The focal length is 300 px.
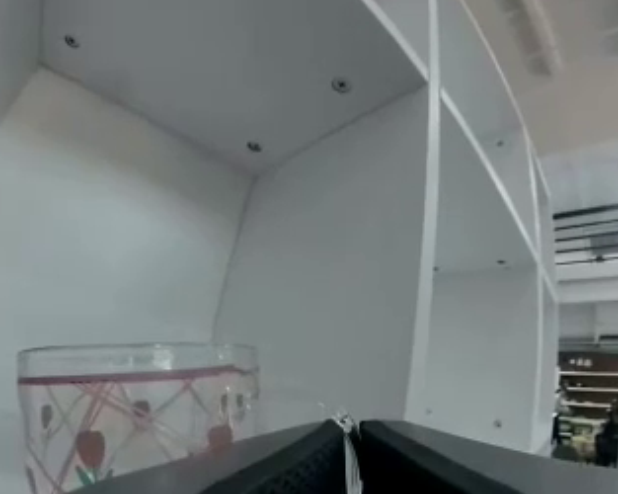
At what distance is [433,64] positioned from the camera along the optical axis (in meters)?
0.206

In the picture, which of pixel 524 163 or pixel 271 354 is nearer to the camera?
pixel 271 354

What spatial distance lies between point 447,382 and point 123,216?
0.538 m

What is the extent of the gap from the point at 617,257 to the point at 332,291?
462.2cm

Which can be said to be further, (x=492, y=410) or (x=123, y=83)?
(x=492, y=410)

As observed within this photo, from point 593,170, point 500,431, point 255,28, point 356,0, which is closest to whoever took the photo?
point 356,0

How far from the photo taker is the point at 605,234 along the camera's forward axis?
2909 millimetres

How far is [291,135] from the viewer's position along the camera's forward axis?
28.5 cm

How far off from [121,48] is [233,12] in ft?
0.356

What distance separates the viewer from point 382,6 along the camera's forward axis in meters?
0.310

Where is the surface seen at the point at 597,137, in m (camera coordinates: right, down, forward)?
(4.094, -1.735, 3.118)

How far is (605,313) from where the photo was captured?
2.877 m

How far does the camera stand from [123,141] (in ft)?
0.907

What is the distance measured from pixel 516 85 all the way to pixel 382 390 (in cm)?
511.1

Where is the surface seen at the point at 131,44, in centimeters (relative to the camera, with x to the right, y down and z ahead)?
(-14.4, -16.3, 20.5)

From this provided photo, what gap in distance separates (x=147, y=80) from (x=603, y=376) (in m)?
6.113

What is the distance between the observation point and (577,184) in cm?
342.6

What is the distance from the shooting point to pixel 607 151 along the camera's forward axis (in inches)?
122.32

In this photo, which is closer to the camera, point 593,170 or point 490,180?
point 490,180

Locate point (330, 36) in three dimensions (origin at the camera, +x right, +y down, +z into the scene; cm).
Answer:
(1.1, -14.1, 18.1)

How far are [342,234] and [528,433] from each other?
442 millimetres

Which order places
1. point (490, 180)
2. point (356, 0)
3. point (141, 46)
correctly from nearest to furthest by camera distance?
point (356, 0) → point (141, 46) → point (490, 180)

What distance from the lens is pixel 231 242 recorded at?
339 mm
